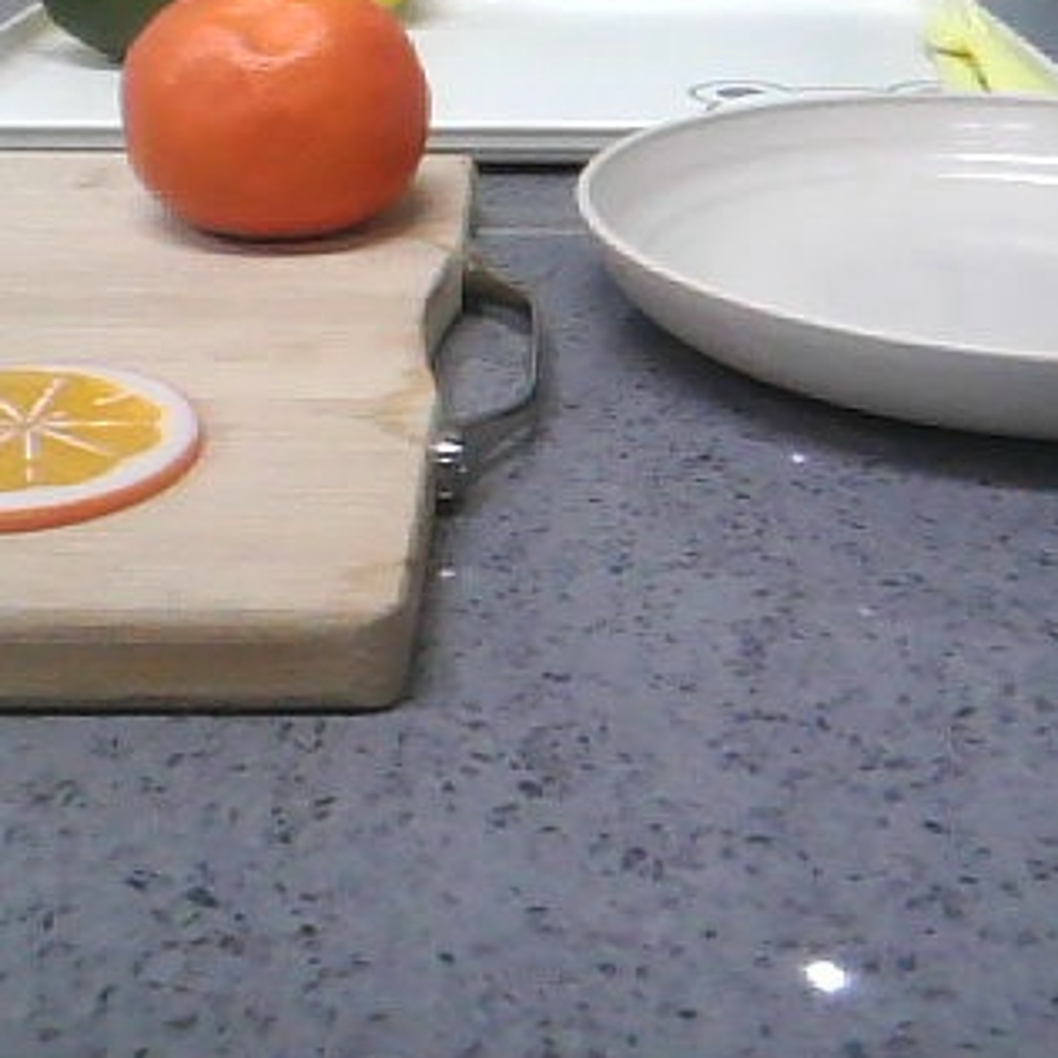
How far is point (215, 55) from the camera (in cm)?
35.4
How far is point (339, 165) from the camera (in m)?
0.362
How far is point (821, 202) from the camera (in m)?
0.445
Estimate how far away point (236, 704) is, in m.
0.235
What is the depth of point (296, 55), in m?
0.356
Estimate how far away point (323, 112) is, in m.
0.357
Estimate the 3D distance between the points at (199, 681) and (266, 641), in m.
0.012
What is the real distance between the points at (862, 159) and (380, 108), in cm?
15.4
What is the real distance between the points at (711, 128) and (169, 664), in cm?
25.9
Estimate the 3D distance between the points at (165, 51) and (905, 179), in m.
0.206
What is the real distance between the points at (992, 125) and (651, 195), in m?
0.106
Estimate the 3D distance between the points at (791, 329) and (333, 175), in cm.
11.6
